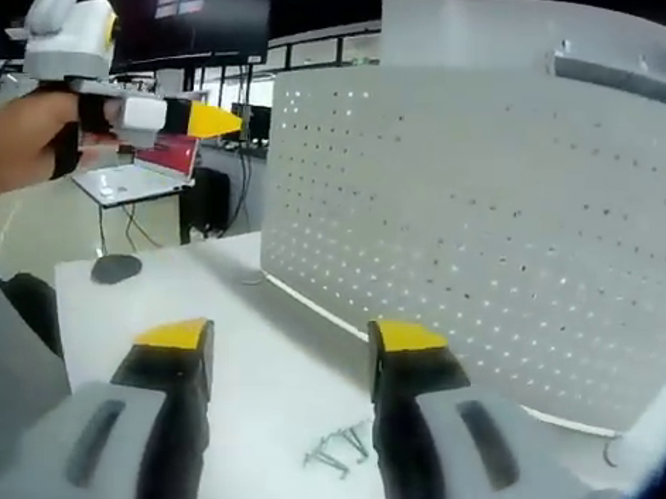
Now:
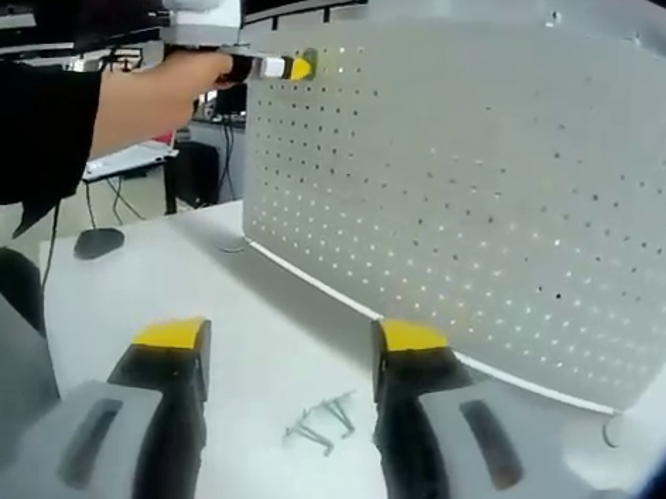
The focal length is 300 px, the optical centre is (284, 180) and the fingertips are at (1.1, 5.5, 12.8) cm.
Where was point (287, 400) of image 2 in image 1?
[304, 426]
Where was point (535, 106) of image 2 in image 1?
[542, 152]
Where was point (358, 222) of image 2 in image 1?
[375, 261]
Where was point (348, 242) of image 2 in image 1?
[366, 280]
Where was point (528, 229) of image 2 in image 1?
[534, 269]
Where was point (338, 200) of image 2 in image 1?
[356, 239]
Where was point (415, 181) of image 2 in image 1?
[429, 223]
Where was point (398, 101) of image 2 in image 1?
[405, 143]
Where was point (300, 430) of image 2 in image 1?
[318, 456]
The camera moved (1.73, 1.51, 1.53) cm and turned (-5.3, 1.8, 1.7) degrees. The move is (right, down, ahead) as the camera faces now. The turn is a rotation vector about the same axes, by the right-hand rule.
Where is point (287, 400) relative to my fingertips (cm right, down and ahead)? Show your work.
Match in image 1: (304, 426)
Lens distortion: too large to triangulate
Estimated depth ≈ 23.3 cm
Right of the camera ≈ 0.3 cm
Down from the camera ≈ 21.3 cm
Offset = (right, down, depth) - fingertips = (0.3, 21.3, 23.3) - (1.1, 5.5, 12.8) = (-0.8, 15.8, 10.5) cm
If I closed now, would that point be between the fingertips? no
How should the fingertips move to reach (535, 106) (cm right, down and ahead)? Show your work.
Match in image 1: (542, 152)
Lens distortion: too large to triangulate
Estimated depth ≈ 19.2 cm
Right of the camera ≈ 22.5 cm
Down from the camera ≈ -6.7 cm
Offset = (right, down, depth) - fingertips = (22.5, -6.7, 19.2) - (1.1, 5.5, 12.8) = (21.4, -12.2, 6.4) cm
If I closed now, would that point be between the fingertips? no
